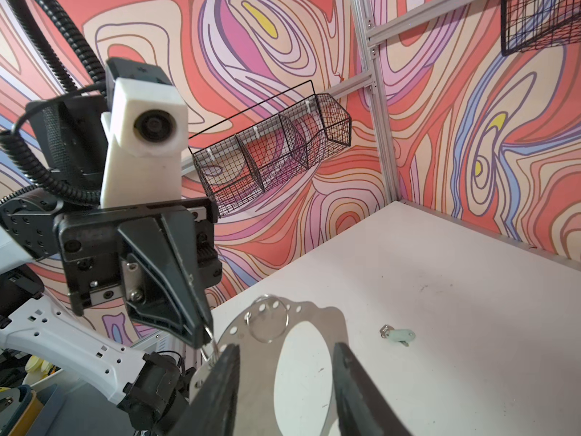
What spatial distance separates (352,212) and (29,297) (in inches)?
31.09

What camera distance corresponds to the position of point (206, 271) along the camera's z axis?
200 mm

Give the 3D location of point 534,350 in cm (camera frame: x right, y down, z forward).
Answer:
(36.0, 18.3, 37.3)

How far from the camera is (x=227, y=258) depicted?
2.444 feet

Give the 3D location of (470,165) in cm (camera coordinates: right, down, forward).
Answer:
(42.4, -11.5, 59.1)

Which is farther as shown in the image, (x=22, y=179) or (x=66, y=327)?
(x=22, y=179)

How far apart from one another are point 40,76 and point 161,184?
1.905ft

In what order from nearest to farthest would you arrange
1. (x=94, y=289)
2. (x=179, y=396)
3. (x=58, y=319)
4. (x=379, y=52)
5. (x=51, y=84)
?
(x=94, y=289), (x=58, y=319), (x=179, y=396), (x=51, y=84), (x=379, y=52)

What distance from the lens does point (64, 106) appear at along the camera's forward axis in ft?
0.558

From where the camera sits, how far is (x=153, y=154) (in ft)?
0.462

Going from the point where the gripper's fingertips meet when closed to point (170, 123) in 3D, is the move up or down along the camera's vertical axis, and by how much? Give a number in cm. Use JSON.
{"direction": "up", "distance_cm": 10.1}

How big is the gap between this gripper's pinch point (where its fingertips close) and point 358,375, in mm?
32

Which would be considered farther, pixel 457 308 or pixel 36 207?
pixel 457 308

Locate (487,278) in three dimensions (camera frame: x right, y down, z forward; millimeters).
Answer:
(386, 112, 493)

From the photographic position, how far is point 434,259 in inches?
22.66

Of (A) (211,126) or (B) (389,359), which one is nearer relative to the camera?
(B) (389,359)

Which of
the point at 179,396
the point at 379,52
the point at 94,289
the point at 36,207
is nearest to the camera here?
the point at 94,289

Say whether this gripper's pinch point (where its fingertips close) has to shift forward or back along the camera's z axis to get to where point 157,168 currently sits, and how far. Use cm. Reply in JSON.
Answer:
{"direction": "forward", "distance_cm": 6.5}

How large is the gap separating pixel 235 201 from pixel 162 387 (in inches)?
16.82

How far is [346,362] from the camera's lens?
80 millimetres

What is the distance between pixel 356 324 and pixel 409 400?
0.150 meters

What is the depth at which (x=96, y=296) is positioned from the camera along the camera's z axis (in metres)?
0.163

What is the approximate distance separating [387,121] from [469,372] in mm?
625

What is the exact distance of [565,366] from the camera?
347 mm

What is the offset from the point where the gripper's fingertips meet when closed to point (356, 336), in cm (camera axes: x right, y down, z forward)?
(13.3, 16.8, 39.0)

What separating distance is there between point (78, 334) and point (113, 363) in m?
0.067

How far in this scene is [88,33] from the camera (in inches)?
19.24
